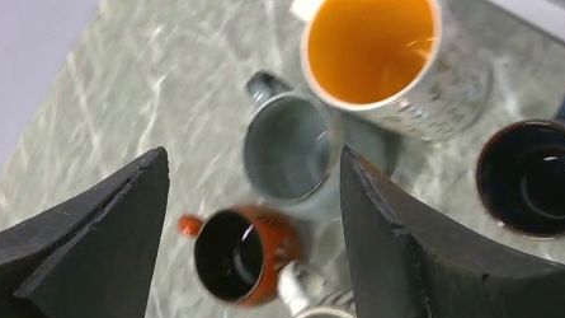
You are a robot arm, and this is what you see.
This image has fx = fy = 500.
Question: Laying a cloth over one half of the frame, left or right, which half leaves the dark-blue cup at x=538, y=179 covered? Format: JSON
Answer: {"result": "right"}

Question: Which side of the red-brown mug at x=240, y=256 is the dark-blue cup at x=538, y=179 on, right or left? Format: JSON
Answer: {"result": "right"}

